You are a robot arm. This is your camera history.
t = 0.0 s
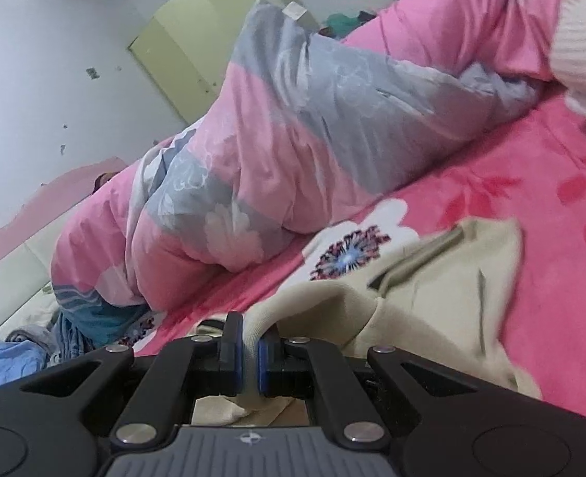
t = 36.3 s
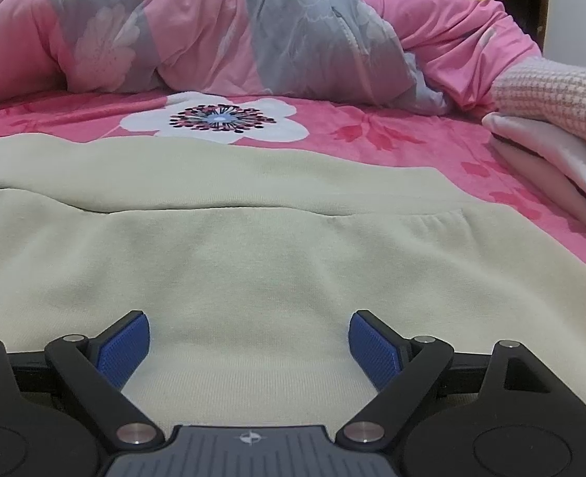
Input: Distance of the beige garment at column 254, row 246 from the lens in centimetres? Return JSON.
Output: {"result_cm": 17.0}
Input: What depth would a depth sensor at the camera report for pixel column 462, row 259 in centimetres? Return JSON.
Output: {"result_cm": 18.0}
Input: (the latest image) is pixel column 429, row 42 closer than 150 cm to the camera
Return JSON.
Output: {"result": true}
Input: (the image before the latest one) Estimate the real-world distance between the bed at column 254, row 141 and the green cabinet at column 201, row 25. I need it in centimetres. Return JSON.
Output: {"result_cm": 183.7}
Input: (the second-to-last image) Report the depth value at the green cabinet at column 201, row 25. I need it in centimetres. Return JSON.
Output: {"result_cm": 202.4}
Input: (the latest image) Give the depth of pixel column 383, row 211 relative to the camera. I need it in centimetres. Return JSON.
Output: {"result_cm": 20.1}
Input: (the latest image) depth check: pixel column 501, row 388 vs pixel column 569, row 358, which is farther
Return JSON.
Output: {"result": "pixel column 569, row 358"}
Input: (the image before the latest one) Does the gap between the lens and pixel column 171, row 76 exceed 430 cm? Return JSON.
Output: {"result": false}
